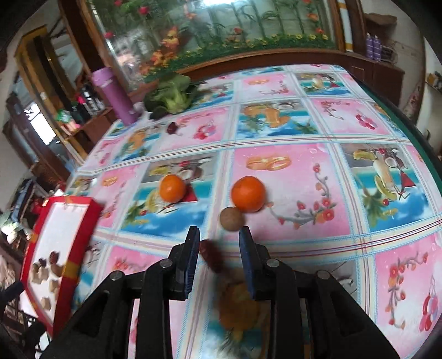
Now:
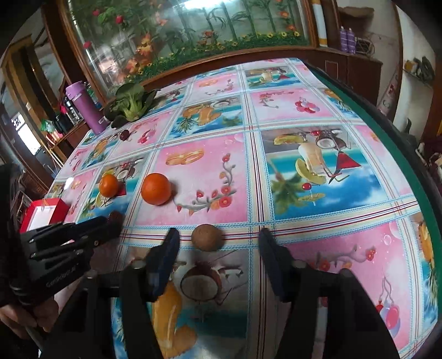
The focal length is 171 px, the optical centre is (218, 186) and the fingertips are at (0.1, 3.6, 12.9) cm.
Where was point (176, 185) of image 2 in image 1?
[266, 193]
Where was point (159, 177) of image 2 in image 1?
[256, 182]
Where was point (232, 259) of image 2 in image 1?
[344, 270]
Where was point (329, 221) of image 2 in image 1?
[402, 232]
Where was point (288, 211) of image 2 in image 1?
[378, 224]
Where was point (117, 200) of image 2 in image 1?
[184, 207]
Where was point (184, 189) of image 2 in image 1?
[280, 199]
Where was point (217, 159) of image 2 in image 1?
[308, 168]
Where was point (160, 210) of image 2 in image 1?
[257, 222]
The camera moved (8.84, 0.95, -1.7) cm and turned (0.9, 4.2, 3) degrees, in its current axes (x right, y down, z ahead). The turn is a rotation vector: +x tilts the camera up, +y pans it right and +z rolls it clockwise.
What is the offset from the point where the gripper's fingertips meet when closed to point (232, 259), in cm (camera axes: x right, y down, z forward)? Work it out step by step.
Same point in image 1: (344, 270)
Lens distortion: too large to triangulate
Depth by eye ≈ 12.1 cm
Right of the camera ≈ 1.0 cm
Down from the camera ≈ 5.6 cm
From the fingertips = (right, down, depth) - fingertips = (1.0, 5.6, 12.1) - (0.1, 3.6, 12.9) = (0.9, 2.0, -0.8) cm
Between the fingers? maybe
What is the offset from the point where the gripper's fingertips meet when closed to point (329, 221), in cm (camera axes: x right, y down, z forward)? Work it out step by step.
Same point in image 1: (402, 232)
Lens distortion: too large to triangulate
Depth by eye ≈ 11.6 cm
Right of the camera ≈ 9.0 cm
Down from the camera ≈ 2.8 cm
From the fingertips = (right, down, depth) - fingertips = (9.0, 2.8, 11.6) - (0.1, 3.6, 12.9) = (8.9, -0.8, -1.3) cm
Between the fingers? no
